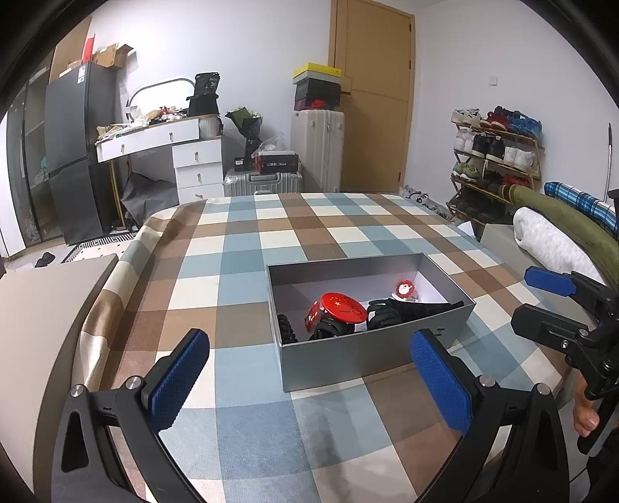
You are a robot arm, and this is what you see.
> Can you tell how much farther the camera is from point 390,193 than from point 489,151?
~134.1 centimeters.
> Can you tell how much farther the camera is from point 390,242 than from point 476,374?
~24.1 centimeters.
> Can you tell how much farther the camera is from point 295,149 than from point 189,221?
~120.2 centimeters.
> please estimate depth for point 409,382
~18.5 centimeters.
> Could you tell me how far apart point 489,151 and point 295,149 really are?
~136.8 centimeters.
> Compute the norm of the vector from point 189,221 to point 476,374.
~55.1 centimeters.
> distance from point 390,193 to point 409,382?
~244.9 centimeters.
